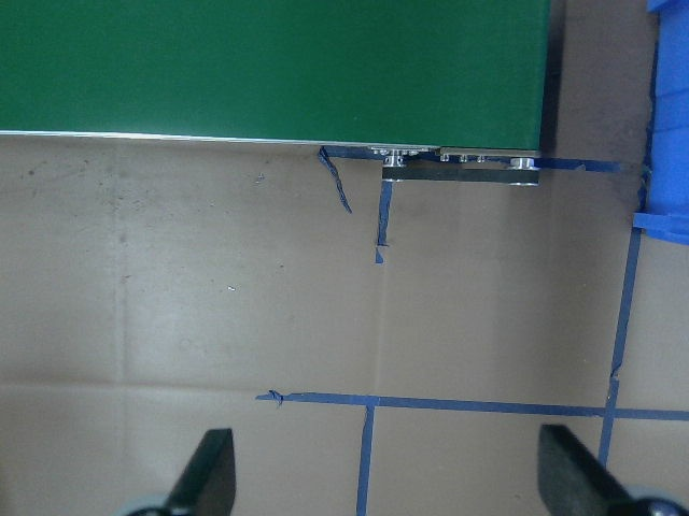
1. Tell me the distance from the camera to pixel (477, 178).
A) 16 inches
B) 27 inches
A
2. Tell me how far into the scene pixel (309, 391) sits, measured from the camera.
A) 19 inches
B) 34 inches
A
3. Compute the depth of pixel (241, 452) in camera coordinates.
A) 20 inches
B) 29 inches
A
4. Guess how far pixel (564, 435) is from the lens.
A) 11 inches
B) 5 inches
B
